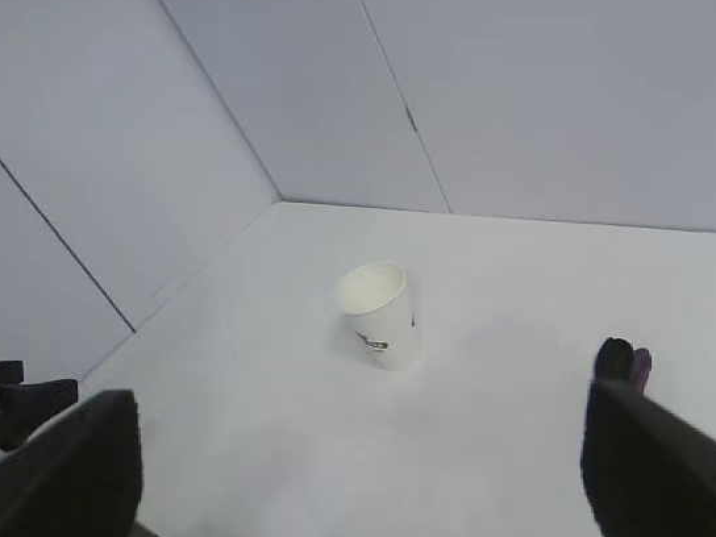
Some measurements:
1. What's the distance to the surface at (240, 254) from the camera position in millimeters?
1140
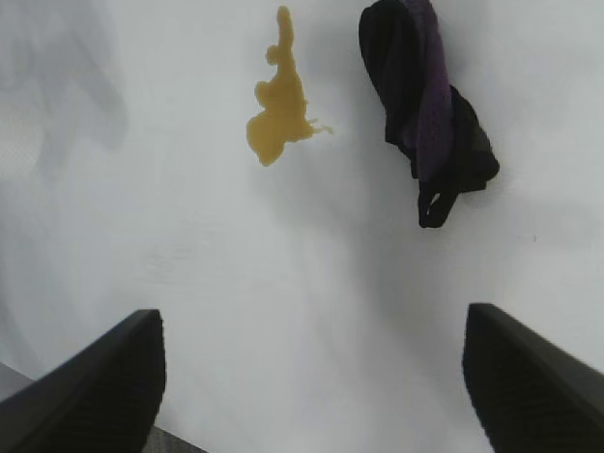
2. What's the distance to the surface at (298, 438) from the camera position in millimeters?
377
